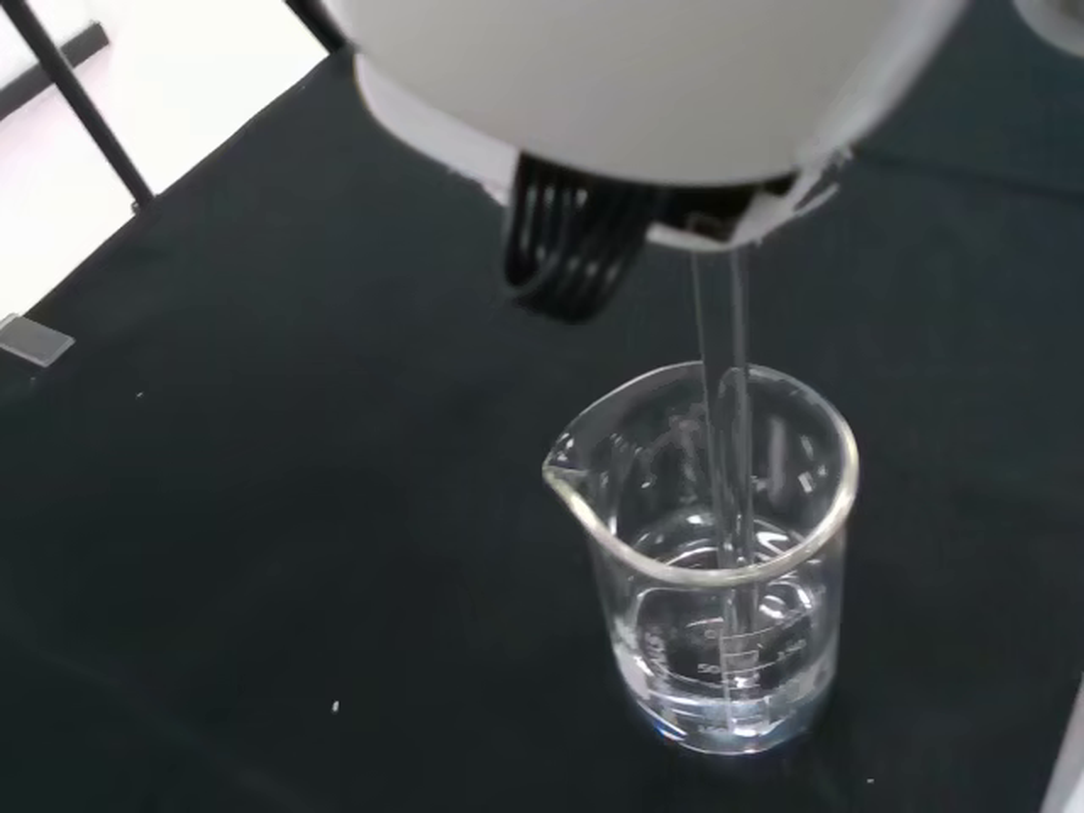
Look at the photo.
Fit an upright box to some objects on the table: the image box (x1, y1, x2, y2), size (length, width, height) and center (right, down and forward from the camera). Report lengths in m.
clear glass beaker: [544, 362, 859, 754]; [0.066, 0.065, 0.098]; [0.046, 0.045, 0.277] m

